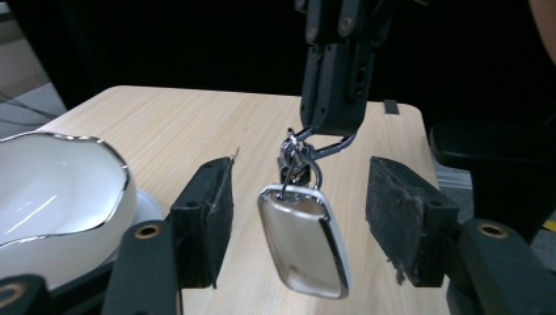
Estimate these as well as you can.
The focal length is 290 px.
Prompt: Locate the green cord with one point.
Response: There isn't a green cord in this view.

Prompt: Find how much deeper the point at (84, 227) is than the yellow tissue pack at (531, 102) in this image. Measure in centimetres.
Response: I can't answer that: there isn't a yellow tissue pack in the photo.

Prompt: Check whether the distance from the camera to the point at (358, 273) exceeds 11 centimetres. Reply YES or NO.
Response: YES.

